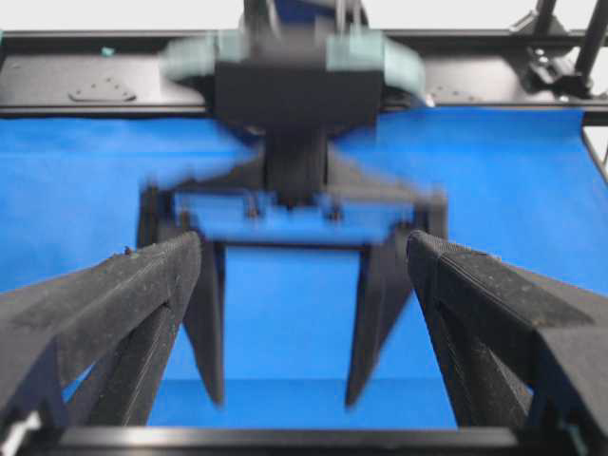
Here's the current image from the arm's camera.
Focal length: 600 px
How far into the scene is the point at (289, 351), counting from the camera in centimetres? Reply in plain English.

The point at (289, 351) sits about 42.9 centimeters away.

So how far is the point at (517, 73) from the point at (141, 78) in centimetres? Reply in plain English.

Straight line: 42.4 centimeters.

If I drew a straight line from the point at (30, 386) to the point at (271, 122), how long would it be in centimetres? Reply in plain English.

Best guess: 13.6 centimeters.

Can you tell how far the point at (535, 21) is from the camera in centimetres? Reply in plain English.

Its depth is about 70.9 centimeters.

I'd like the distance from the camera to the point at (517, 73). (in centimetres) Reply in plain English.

That's 68.4 centimeters.

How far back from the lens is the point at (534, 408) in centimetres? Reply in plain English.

It's 9.1 centimeters away.

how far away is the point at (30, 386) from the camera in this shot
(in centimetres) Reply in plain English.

It's about 8.7 centimeters away.

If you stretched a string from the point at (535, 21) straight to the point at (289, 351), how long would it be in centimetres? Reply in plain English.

About 51.9 centimeters apart.

